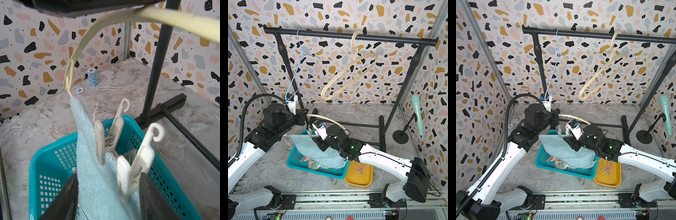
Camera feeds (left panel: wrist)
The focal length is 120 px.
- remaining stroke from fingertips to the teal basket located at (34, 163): 12.5 cm
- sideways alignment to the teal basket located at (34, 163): Left 16.2 cm
